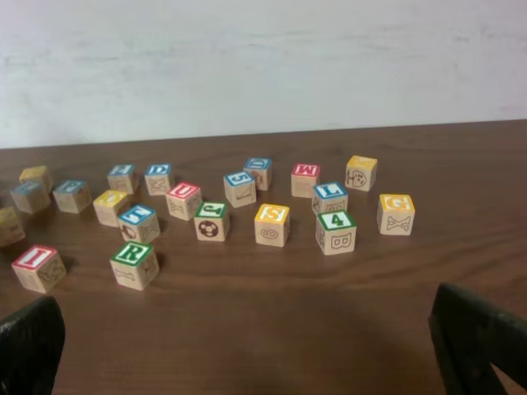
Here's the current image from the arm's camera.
The gripper lines up with the block near (39, 270) by moving to the left.
Horizontal side of the fingertips where the cube near (395, 209) appears: right
Sliding the cube near (395, 209) over to the block near (39, 270) would move it in the image in this vertical direction: down.
